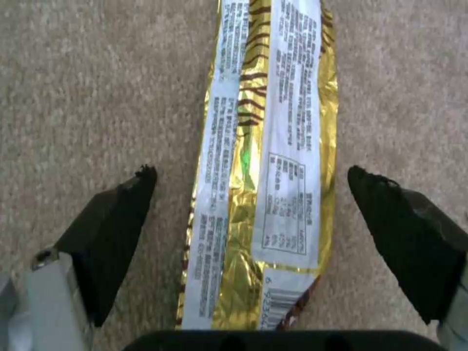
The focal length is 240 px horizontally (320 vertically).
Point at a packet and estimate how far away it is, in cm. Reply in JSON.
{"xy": [273, 211], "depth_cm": 11.2}
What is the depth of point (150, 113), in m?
0.12
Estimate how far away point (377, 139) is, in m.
0.16
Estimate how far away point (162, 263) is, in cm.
11.8
